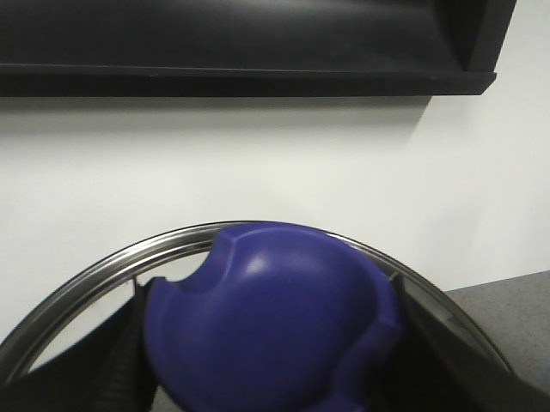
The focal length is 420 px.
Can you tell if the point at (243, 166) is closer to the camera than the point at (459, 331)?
no
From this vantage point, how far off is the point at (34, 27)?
Roughly 282 millimetres from the viewpoint.
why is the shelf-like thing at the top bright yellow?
It isn't yellow, the shelf-like thing at the top is black.
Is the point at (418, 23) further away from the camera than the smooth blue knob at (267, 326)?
yes
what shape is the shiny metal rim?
It's curved like part of a circle.
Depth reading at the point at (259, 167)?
Approximately 426 millimetres.
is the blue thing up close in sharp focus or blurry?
It's blurry.
